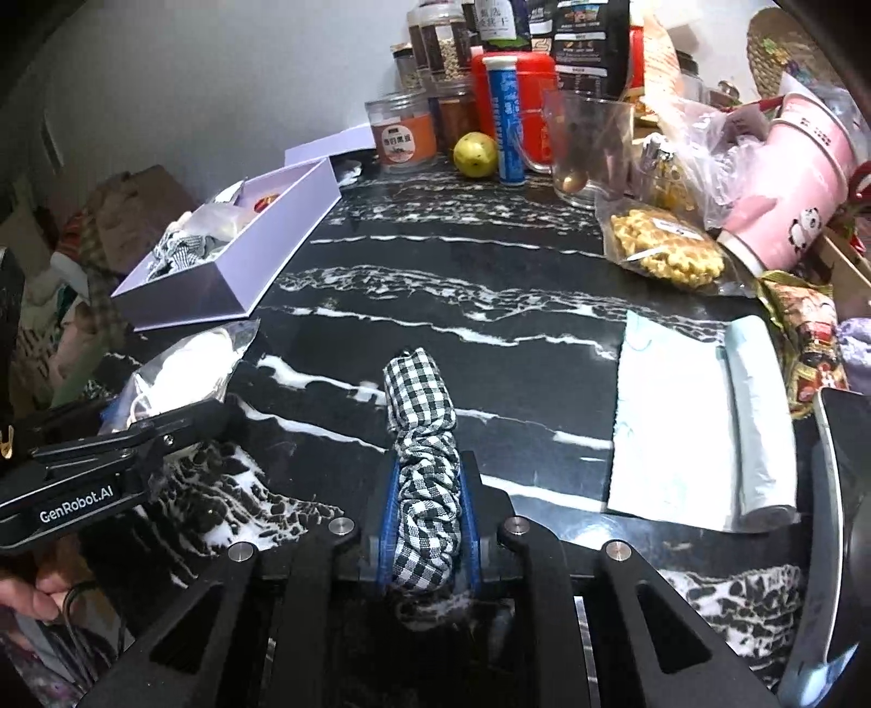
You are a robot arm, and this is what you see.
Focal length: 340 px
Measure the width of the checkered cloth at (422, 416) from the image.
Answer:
1.9 centimeters
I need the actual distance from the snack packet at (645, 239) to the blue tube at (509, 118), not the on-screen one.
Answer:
18.5 centimeters
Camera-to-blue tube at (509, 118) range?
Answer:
25.1 centimeters
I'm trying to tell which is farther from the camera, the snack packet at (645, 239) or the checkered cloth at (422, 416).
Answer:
the snack packet
